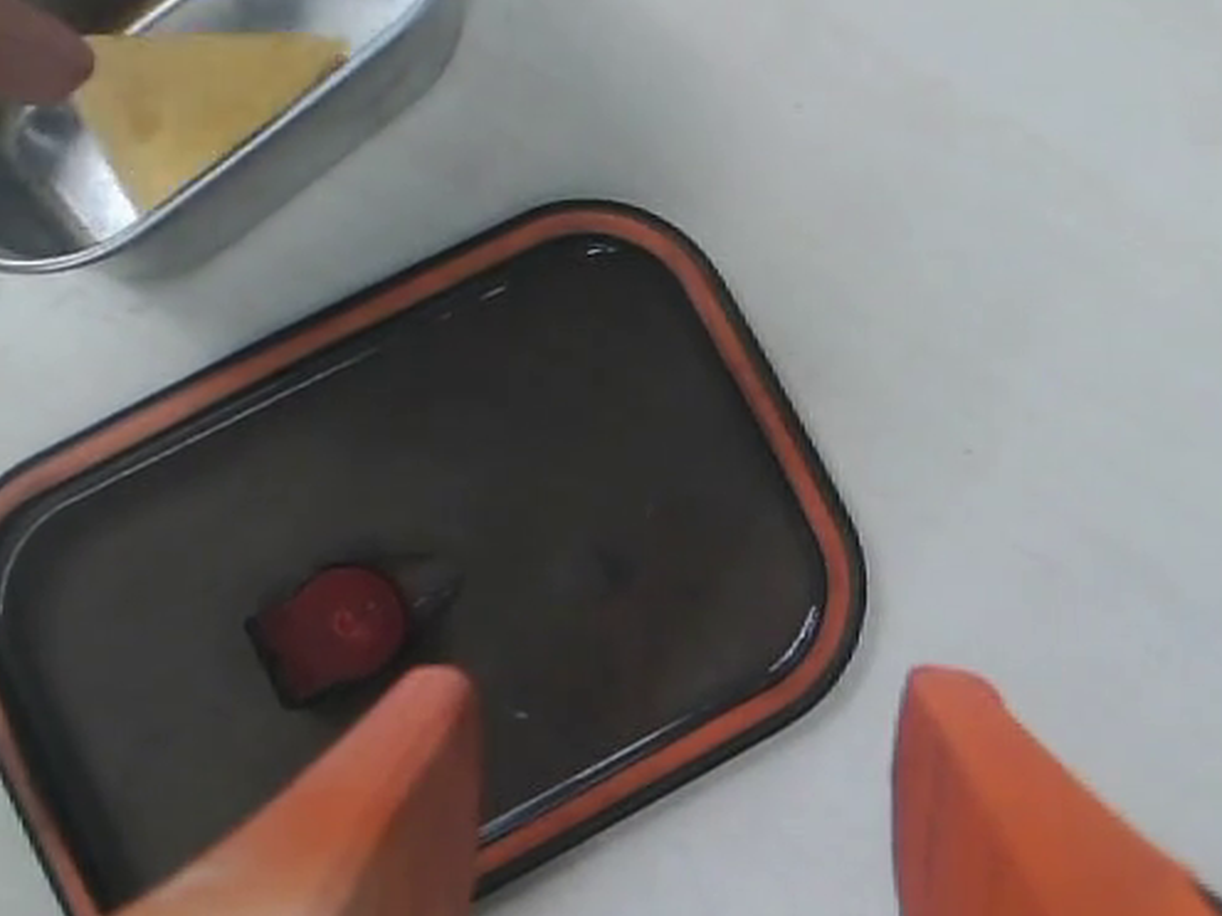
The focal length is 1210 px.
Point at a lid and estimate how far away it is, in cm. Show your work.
Location: (527, 467)
Opposite edges: (15, 794), (788, 408)
Apparent size = √((788 − 15)² + (794 − 408)²) = 864 px
True size ≈ 21.9 cm
Distance from the camera = focal length × true size / apparent size = 1210 × 21.9 / 864 = 30.7 cm
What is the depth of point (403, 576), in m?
0.32
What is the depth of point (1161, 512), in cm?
33.6
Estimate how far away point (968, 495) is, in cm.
33.6
